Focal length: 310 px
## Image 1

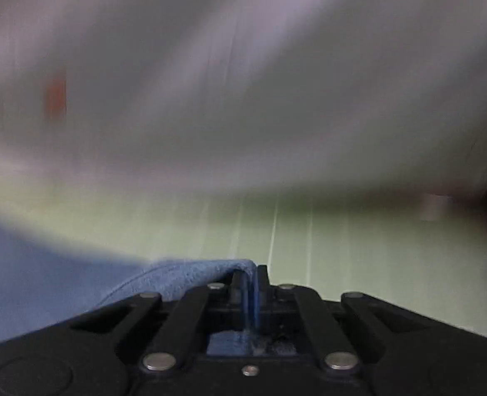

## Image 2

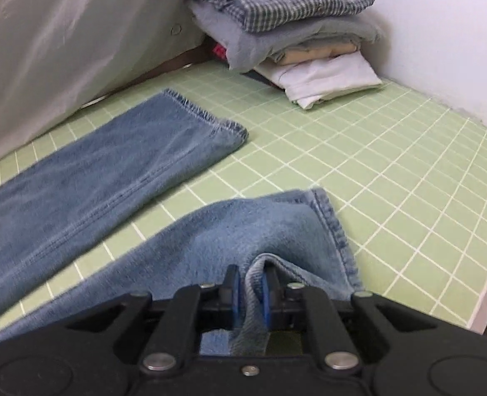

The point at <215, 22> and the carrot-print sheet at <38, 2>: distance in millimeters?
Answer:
302 millimeters
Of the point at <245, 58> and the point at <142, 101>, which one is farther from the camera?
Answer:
the point at <142, 101>
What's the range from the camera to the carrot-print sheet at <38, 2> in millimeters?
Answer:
325 millimeters
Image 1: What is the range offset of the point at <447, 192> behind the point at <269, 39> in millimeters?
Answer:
122 millimeters
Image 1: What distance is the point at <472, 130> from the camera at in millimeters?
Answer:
224 millimeters
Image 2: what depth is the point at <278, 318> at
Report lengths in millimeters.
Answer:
89 millimeters
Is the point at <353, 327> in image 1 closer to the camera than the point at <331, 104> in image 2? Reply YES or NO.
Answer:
YES
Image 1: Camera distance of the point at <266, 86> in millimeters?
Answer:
219 millimeters
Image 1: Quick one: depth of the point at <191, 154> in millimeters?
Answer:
291 millimeters
